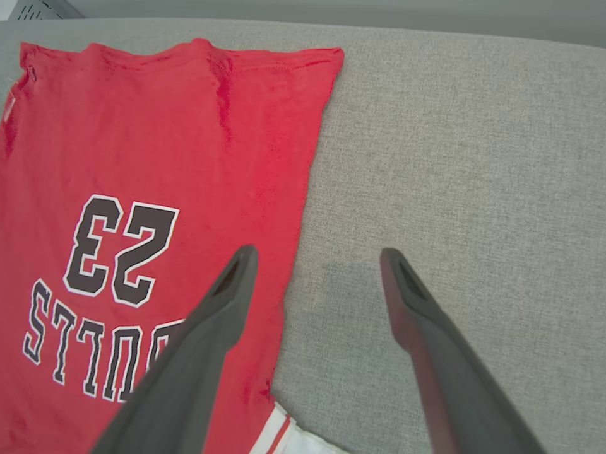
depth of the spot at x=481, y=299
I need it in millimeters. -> About 201 mm.
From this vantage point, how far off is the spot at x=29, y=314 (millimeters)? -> About 256 mm.
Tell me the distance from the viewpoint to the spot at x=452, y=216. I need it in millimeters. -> About 213 mm.
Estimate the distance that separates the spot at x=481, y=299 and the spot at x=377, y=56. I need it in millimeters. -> About 205 mm.
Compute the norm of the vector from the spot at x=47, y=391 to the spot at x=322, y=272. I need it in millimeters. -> About 247 mm.
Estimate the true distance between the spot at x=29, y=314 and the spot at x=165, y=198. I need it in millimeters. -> About 156 mm.
